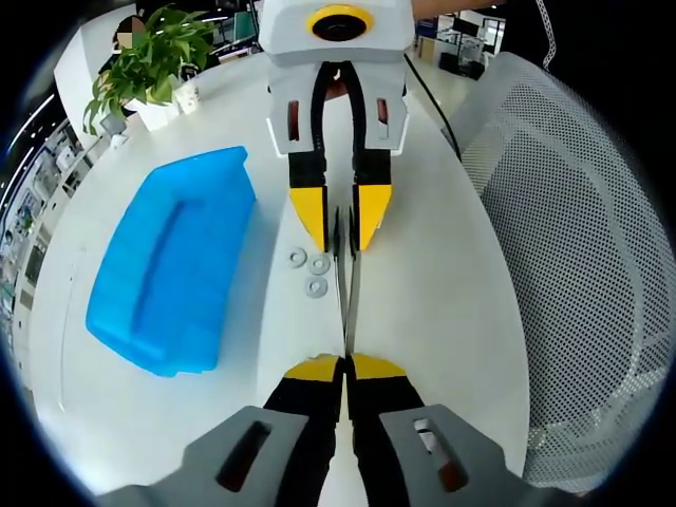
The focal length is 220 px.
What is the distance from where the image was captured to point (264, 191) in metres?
0.195

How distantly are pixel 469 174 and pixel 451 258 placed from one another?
0.168 m

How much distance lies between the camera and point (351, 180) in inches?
7.80

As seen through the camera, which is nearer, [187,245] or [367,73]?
[367,73]

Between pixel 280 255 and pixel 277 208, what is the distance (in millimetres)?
47

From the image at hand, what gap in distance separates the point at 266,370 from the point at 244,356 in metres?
0.018

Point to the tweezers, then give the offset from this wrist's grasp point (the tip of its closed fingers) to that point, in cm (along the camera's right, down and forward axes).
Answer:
(339, 283), offset (-0.5, -3.9, 3.2)

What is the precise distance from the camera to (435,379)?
0.368 ft

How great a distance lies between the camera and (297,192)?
129mm

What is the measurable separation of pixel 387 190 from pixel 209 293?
4.97 inches

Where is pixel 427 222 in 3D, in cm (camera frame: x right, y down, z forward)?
(6.9, -2.6, 17.1)

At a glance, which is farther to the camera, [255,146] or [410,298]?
[255,146]

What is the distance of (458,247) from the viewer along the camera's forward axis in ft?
0.519

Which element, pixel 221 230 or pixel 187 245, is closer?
pixel 221 230

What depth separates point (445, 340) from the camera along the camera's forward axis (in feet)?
0.408

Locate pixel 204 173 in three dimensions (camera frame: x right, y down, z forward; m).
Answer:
(-0.122, -0.072, 0.161)

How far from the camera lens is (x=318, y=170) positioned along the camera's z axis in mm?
125

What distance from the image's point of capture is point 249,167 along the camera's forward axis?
217 mm
